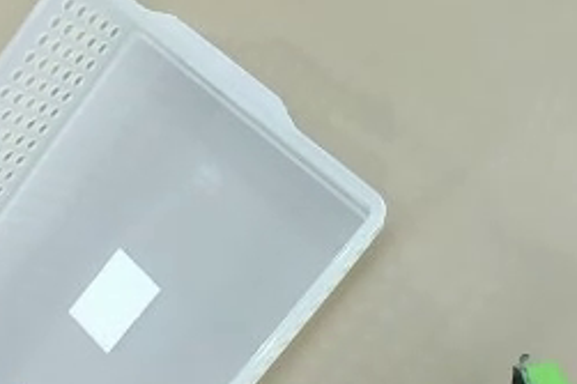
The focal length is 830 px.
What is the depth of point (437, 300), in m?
0.411
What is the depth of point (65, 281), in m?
0.481
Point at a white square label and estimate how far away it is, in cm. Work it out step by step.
Position in the image: (118, 302)
Edge pixels: (90, 280), (136, 319)
Span in the image = sqrt((136 - 90)**2 + (319 - 280)**2) = 60 px
True span ~ 3.6 cm
Distance from the camera = focal length * true span / span in the image = 830 * 3.6 / 60 = 49.8 cm
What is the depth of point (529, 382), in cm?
12.2
